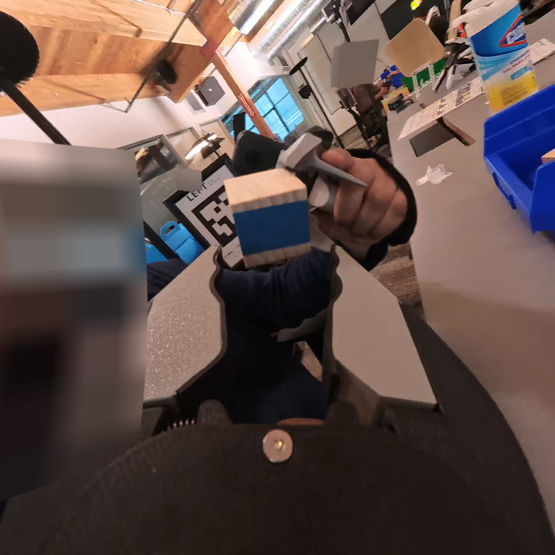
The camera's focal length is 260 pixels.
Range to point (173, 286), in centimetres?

From the lens, point (173, 286) is about 9.9 cm away.

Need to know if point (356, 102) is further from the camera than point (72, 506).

yes

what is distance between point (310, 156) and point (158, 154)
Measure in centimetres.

The Euclidean distance from point (310, 156) to point (158, 154) measures 531.9 cm.

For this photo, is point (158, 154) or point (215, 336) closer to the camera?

In the comparison between point (158, 154) and point (215, 336), the closer to the camera is point (215, 336).

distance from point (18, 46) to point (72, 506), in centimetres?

Going straight from point (18, 46) to point (72, 506) covers 165.7 cm.

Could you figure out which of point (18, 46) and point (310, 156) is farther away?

Of point (18, 46) and point (310, 156), the one sitting further away is point (18, 46).

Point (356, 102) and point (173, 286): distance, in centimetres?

Point (356, 102) and point (173, 286) sit about 410.5 cm from each other.

